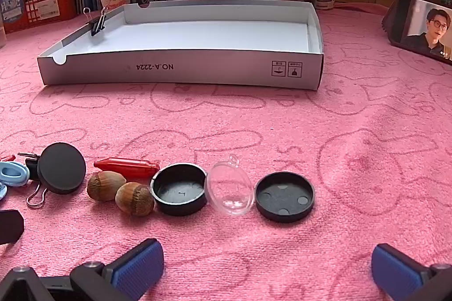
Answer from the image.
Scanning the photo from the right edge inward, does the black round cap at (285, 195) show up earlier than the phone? no
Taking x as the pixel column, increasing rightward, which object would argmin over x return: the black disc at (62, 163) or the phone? the black disc
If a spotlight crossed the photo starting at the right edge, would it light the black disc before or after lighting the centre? after
